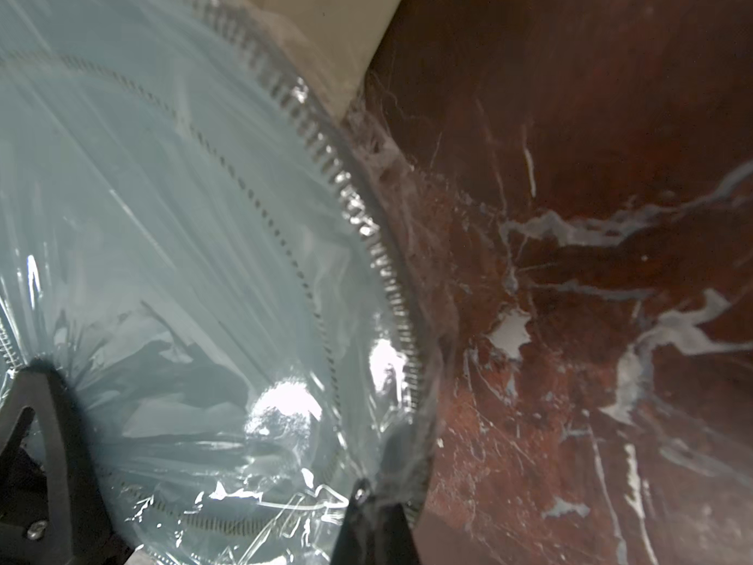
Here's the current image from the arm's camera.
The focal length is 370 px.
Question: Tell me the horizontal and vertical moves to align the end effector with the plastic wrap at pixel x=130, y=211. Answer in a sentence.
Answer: For the TCP to aim directly at the plastic wrap, the required in-plane correction is 2.6 inches to the left and 2.4 inches up.

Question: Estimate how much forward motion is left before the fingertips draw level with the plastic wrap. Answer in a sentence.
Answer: To be level with the plastic wrap, the gripper must still advance 1.3 inches.

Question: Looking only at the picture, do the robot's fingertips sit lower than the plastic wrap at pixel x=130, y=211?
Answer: Yes.

